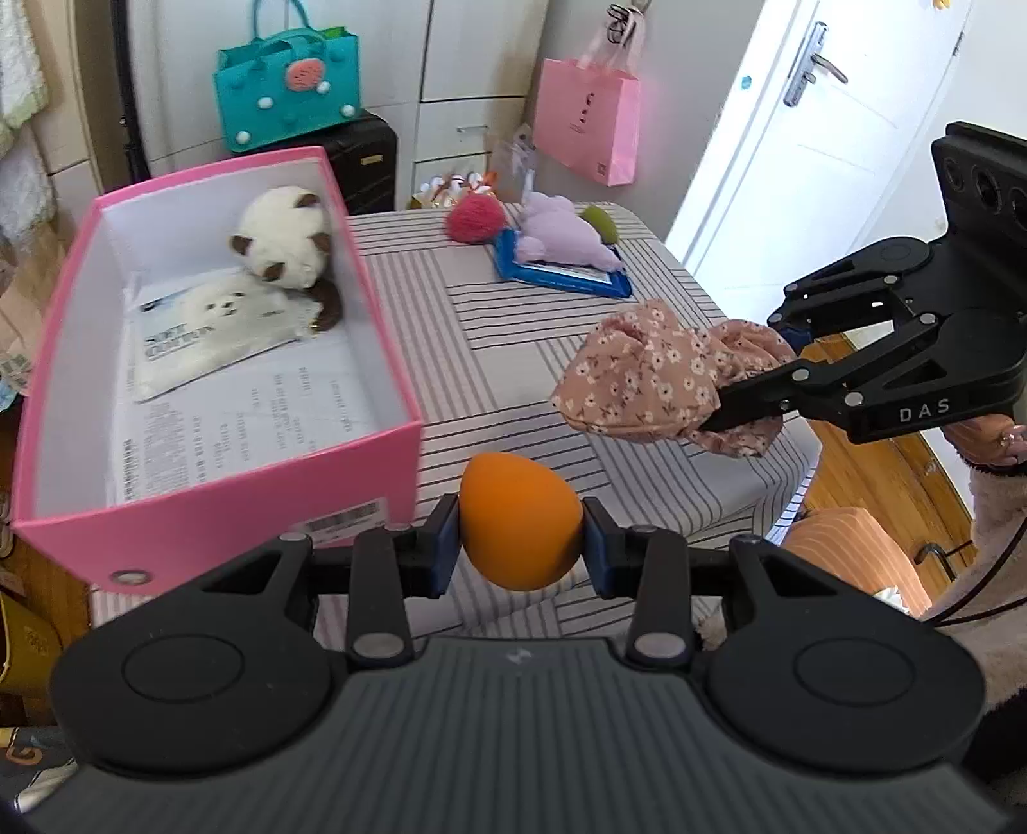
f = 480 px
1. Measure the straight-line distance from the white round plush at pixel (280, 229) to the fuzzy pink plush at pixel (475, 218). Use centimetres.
Approximately 19.1 centimetres.
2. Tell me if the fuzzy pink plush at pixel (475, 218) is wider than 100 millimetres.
no
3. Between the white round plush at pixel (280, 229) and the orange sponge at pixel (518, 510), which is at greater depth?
Probably the white round plush.
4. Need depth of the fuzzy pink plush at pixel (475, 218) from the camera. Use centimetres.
Around 43.6 centimetres.
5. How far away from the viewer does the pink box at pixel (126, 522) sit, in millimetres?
It's about 142 millimetres away.
